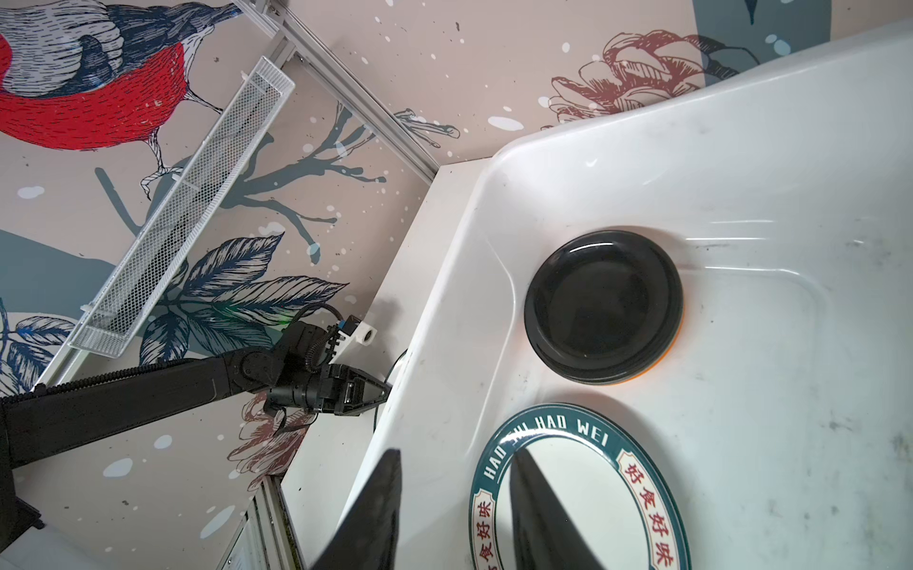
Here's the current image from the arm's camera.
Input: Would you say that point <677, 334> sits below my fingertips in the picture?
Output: no
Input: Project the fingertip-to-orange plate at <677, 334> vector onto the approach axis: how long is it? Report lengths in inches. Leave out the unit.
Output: 6.1
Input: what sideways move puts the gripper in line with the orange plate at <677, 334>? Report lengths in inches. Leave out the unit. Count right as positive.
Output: 7.4
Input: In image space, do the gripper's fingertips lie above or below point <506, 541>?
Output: above
